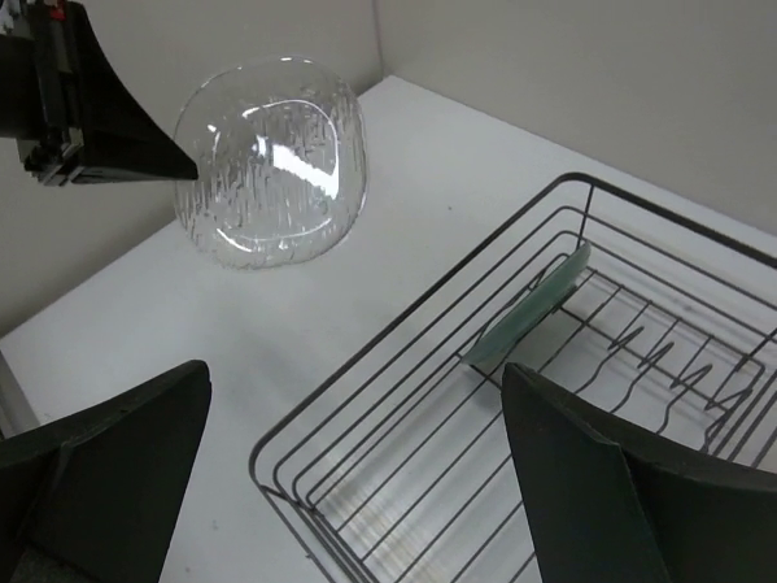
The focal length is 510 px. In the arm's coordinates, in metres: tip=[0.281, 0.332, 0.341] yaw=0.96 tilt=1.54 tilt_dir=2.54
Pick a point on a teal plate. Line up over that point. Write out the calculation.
Teal plate: pixel (557, 286)
Where the gripper would land: (434, 582)
Offset right in the image: about 0.116 m
Offset up in the image: about 0.180 m
Image right, in the arm's axes = (cos(yaw), sin(yaw)) = (cos(0.96), sin(0.96)) = (0.574, 0.819)
Image up, in the arm's axes = (-sin(yaw), cos(yaw)) = (-0.819, 0.574)
Move = offset right * image right + offset up * image up = 0.116 * (0.574, 0.819) + 0.180 * (-0.819, 0.574) = (-0.081, 0.198) m
Target = tip + move = (0.281, 0.332) + (-0.081, 0.198) = (0.200, 0.530) m
Distance to move = sqrt((-0.081)^2 + 0.198^2) = 0.214 m
Lined up before the move (within 0.02 m)? 0.214 >= 0.02, so no
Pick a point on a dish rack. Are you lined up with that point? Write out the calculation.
Dish rack: pixel (385, 473)
Where the gripper would land: (434, 582)
Offset right in the image: about -0.038 m
Offset up in the image: about 0.088 m
Image right, in the arm's axes = (cos(yaw), sin(yaw)) = (cos(0.96), sin(0.96)) = (0.574, 0.819)
Image up, in the arm's axes = (-sin(yaw), cos(yaw)) = (-0.819, 0.574)
Move = offset right * image right + offset up * image up = -0.038 * (0.574, 0.819) + 0.088 * (-0.819, 0.574) = (-0.094, 0.019) m
Target = tip + move = (0.281, 0.332) + (-0.094, 0.019) = (0.187, 0.351) m
Distance to move = sqrt((-0.094)^2 + 0.019^2) = 0.096 m
Lined up (within 0.02 m)? 0.096 >= 0.02, so no
